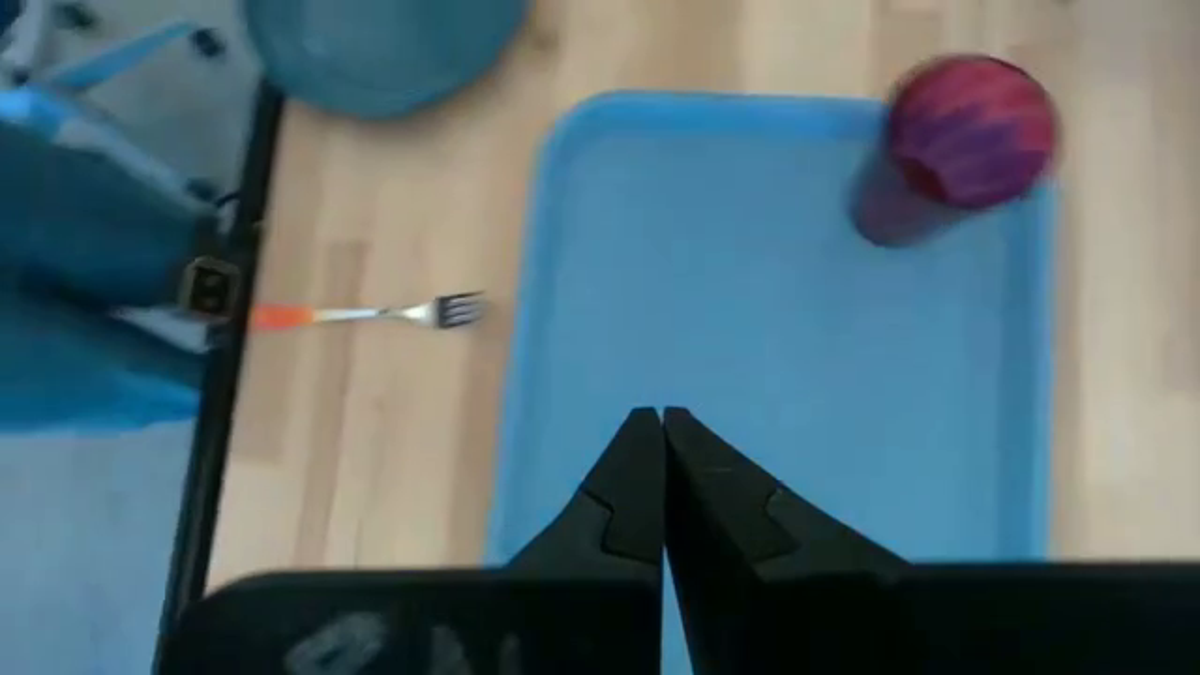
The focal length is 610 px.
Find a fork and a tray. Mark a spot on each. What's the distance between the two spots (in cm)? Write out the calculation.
Fork: at (452, 310), depth ≈ 45.9 cm
Tray: at (852, 353), depth ≈ 41.9 cm
Gap in the image plane ≈ 28.7 cm
Depth gap = 45.9 − 41.9 = 4.0 cm
Straight-line distance = √(gap in the image plane² + depth gap²) = √(28.7² + 4.0²) = 29.0 cm
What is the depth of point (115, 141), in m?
1.40
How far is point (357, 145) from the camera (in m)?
0.50
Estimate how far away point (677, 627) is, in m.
0.41
